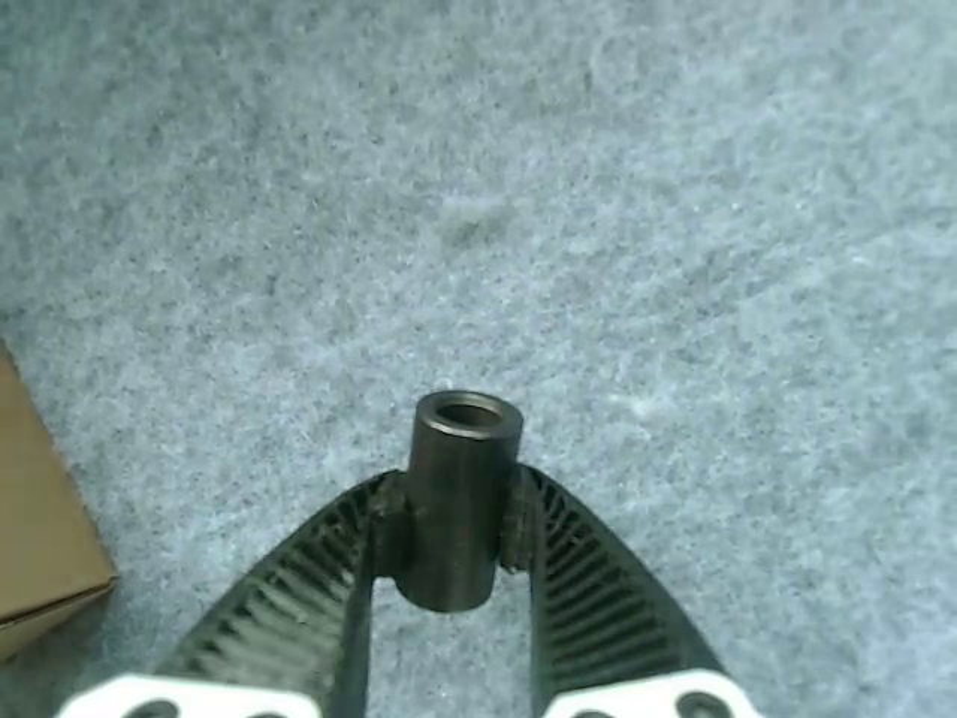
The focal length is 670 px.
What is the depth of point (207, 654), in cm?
7.9
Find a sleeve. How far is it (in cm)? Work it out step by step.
Position in the image: (465, 448)
Edges: (436, 611), (473, 391)
Span in pixels = √((473 − 436)² + (611 − 391)²) = 223 px
Actual span ≈ 3.7 cm
Depth = focal length × actual span / span in pixels = 670 × 3.7 / 223 = 11.1 cm
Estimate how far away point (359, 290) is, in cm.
16.2
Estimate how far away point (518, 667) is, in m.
0.148
